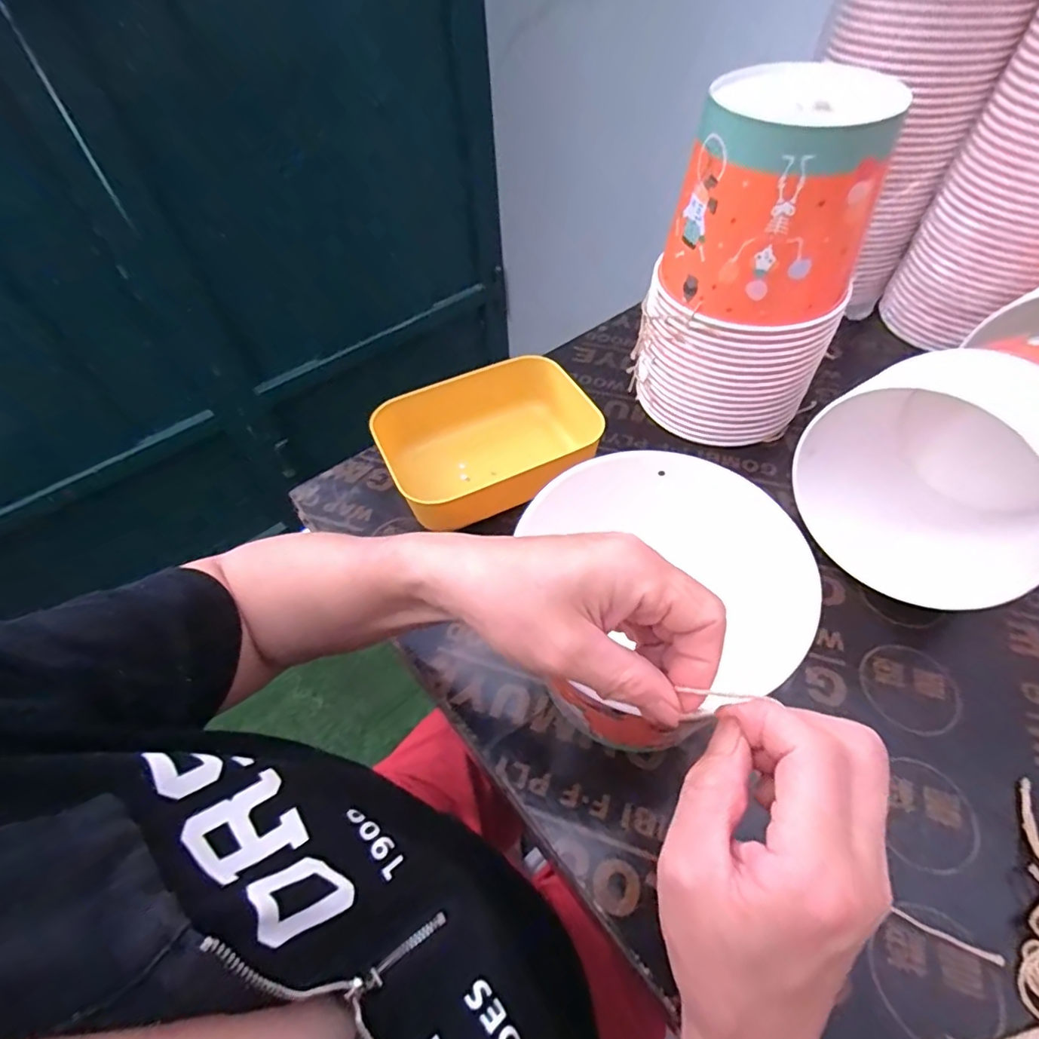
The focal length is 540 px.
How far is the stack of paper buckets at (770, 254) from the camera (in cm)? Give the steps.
Endpoints: (826, 60), (704, 444)
Real size ≈ 34.6 cm
Size in pixels = √((826 - 704)² + (444 - 60)²) = 403 px
Distance = focal length · real size / size in pixels = 540 · 34.6 / 403 = 46.4 cm
